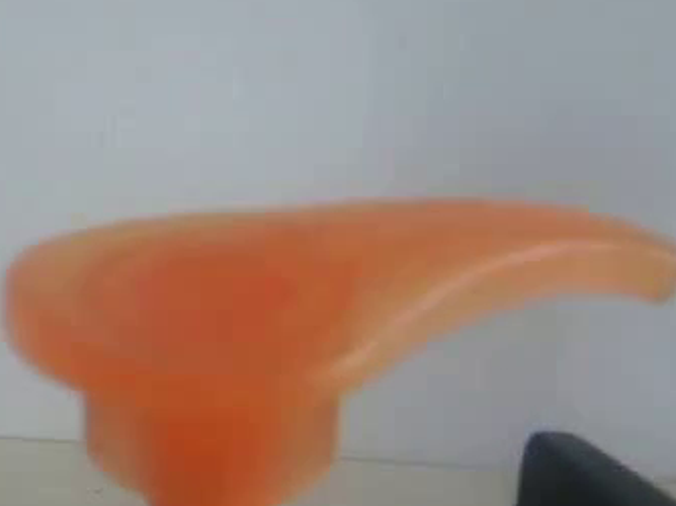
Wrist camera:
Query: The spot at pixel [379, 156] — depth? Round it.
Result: 47cm
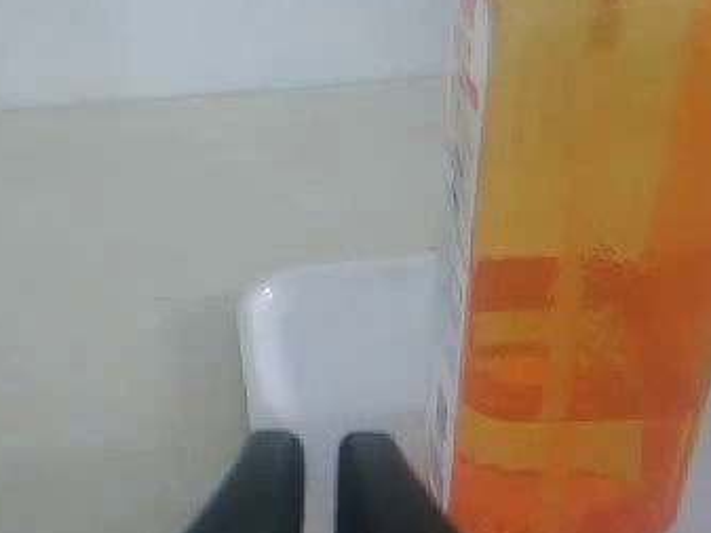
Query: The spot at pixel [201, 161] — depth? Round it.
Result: 60cm
